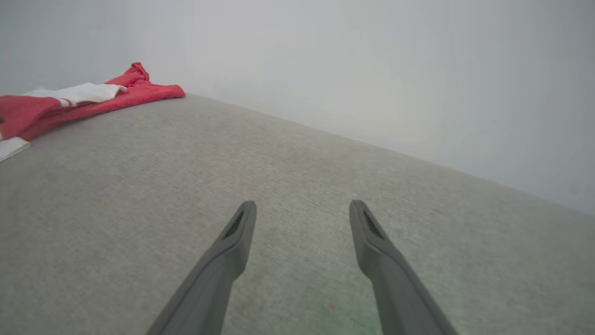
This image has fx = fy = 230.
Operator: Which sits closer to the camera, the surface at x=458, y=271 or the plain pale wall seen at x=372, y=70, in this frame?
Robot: surface at x=458, y=271
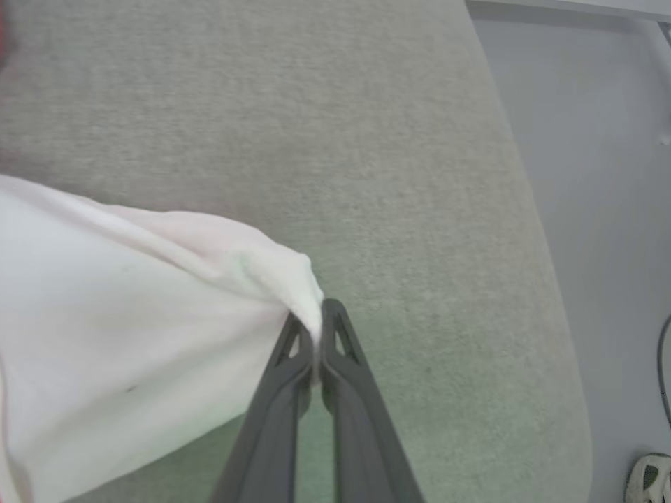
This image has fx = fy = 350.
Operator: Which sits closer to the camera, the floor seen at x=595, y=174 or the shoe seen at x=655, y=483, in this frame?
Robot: shoe
